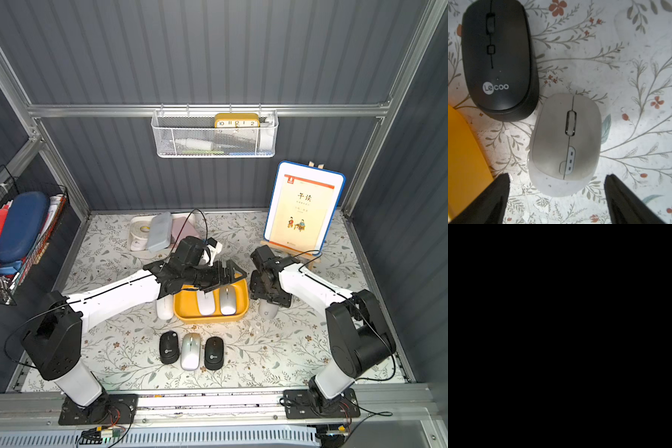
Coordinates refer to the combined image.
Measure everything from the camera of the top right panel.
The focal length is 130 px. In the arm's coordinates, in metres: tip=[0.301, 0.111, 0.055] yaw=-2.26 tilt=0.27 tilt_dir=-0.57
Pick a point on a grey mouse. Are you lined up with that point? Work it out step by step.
Grey mouse: at (566, 142)
Where the gripper would land: (560, 169)
Offset right in the picture ≈ 0.004 m
Offset up in the picture ≈ 0.022 m
Picture right, in the arm's axes = (cos(yaw), sin(yaw)) = (cos(-2.26), sin(-2.26)) = (-0.636, -0.772)
Picture up, in the arm's axes = (-sin(yaw), cos(yaw)) = (0.772, -0.636)
Move = offset right * picture right + offset up * picture up = 0.004 * (-0.636, -0.772) + 0.022 * (0.772, -0.636) = (0.014, -0.017) m
Goal = tip + move = (0.301, 0.111) + (0.014, -0.017) = (0.315, 0.094) m
Distance to move = sqrt(0.014^2 + (-0.017)^2) = 0.022 m
Lined up (within 0.02 m)? 0.022 >= 0.02, so no
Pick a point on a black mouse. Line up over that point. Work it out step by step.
Black mouse: at (498, 56)
Where the gripper would land: (560, 169)
Offset right in the picture ≈ -0.052 m
Offset up in the picture ≈ 0.087 m
Picture right, in the arm's axes = (cos(yaw), sin(yaw)) = (cos(-2.26), sin(-2.26)) = (-0.636, -0.772)
Picture up, in the arm's axes = (-sin(yaw), cos(yaw)) = (0.772, -0.636)
Move = offset right * picture right + offset up * picture up = -0.052 * (-0.636, -0.772) + 0.087 * (0.772, -0.636) = (0.100, -0.015) m
Goal = tip + move = (0.301, 0.111) + (0.100, -0.015) = (0.401, 0.096) m
Distance to move = sqrt(0.100^2 + (-0.015)^2) = 0.101 m
Lined up already (within 0.02 m)? 0.101 >= 0.02, so no
